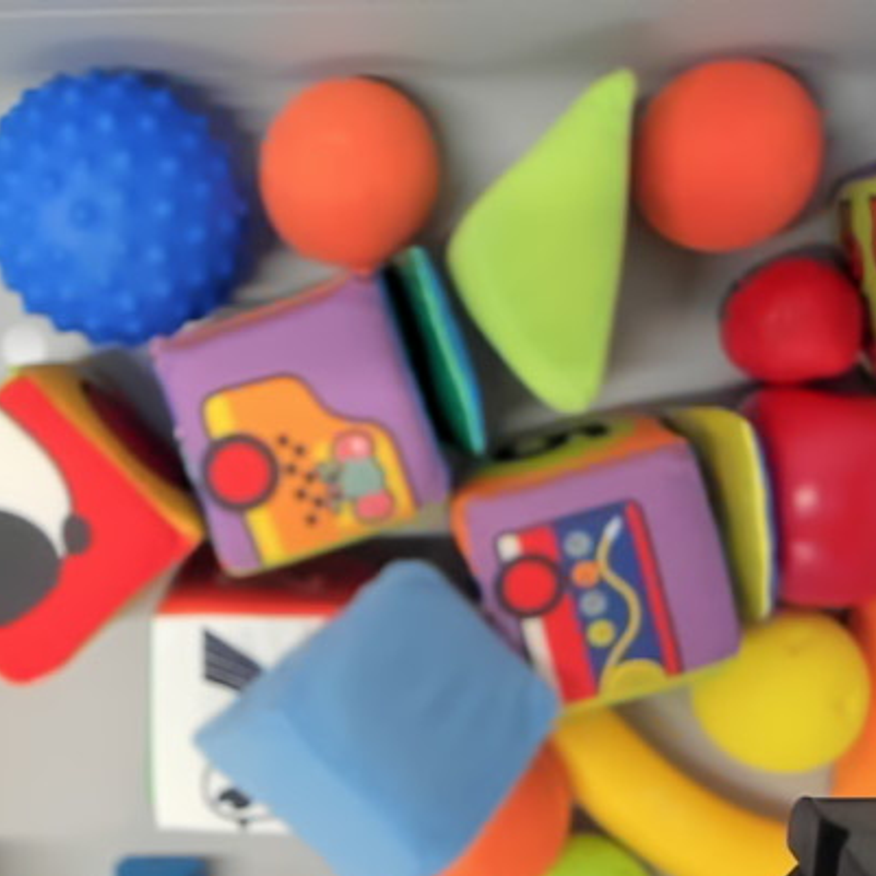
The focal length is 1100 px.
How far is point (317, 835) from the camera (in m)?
0.35
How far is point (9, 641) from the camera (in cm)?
36.2
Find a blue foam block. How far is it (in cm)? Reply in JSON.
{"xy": [392, 732], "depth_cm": 32.8}
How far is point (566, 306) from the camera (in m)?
0.34
